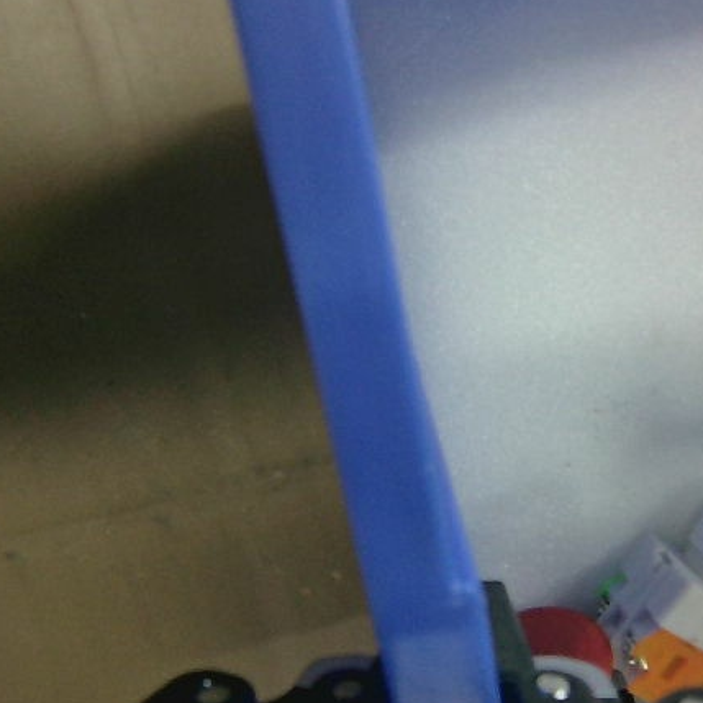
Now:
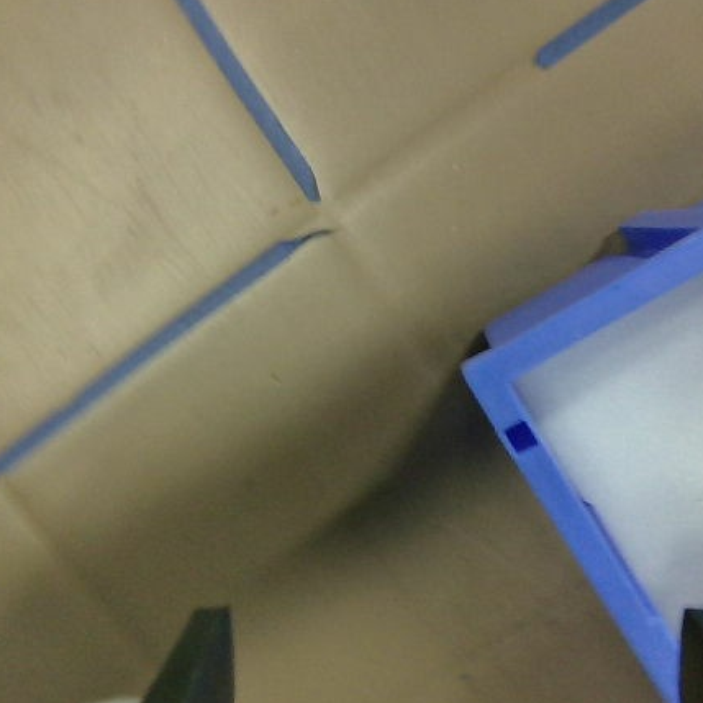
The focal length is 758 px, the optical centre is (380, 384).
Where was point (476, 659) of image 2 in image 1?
[47, 554]
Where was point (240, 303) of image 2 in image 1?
out of view
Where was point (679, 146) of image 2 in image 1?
out of view
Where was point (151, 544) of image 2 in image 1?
out of view
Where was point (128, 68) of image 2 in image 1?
out of view
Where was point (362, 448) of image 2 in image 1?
out of view
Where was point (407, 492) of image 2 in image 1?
[12, 280]
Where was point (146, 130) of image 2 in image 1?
out of view
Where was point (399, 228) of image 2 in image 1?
out of view
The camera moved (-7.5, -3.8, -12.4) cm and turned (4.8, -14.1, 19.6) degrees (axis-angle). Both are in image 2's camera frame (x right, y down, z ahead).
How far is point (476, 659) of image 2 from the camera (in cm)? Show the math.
Same point in image 1: (47, 554)
Lens distortion: small
With the camera's turn undone = (47, 554) rotated by (-4.8, 14.1, -19.6) degrees = (324, 677)
Disparity in x = 324 − 476 = -152 px
Pixels from centre = 324 − 380 = -56 px
Depth = (focal length × move right − pixels from centre × move ahead) / disparity = (758 × (-7.5) − (-56) × (-12.4)) / (-152) = (-5685 − 694.4) / (-152) = -6379.4 / (-152) = 42.0 cm
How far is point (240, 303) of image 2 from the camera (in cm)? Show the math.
Same point in image 1: out of view, so can't triangulate
Depth ≈ 39.4 cm
